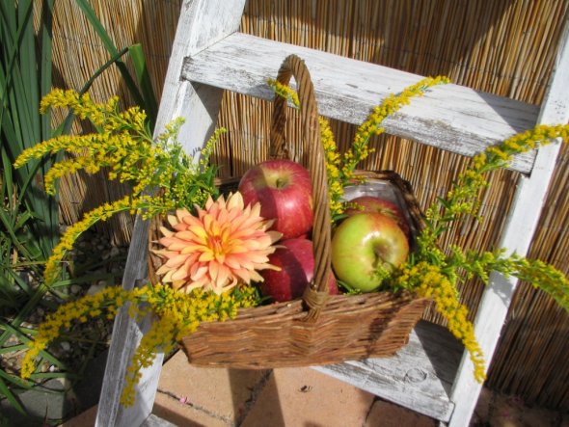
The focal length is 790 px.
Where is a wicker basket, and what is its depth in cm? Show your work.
Position in the image: (316, 309)
Edge pixels: (302, 61), (302, 364)
Span in the image = 364 - 61 = 303 px
Physical span ~ 28.3 cm
Depth = focal length * physical span / span in the image = 790 * 28.3 / 303 = 73.8 cm
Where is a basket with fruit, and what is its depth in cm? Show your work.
Position in the image: (307, 258)
Edge pixels: (292, 365), (304, 65)
Span in the image = sqrt((304 - 292)**2 + (365 - 65)**2) = 300 px
Physical span ~ 29.1 cm
Depth = focal length * physical span / span in the image = 790 * 29.1 / 300 = 76.6 cm
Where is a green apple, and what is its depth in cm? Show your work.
Position in the image: (367, 250)
Edge pixels: (341, 280), (392, 220)
Span in the image = sqrt((392 - 341)**2 + (280 - 220)**2) = 79 px
Physical span ~ 7.8 cm
Depth = focal length * physical span / span in the image = 790 * 7.8 / 79 = 78.0 cm
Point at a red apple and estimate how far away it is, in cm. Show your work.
Position in the image: (281, 195)
Edge pixels: (257, 165), (309, 230)
Span in the image = sqrt((309 - 257)**2 + (230 - 165)**2) = 83 px
Physical span ~ 8.5 cm
Depth = focal length * physical span / span in the image = 790 * 8.5 / 83 = 80.9 cm
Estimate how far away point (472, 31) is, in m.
0.942
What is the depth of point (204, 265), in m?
0.737
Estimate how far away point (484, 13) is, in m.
0.925
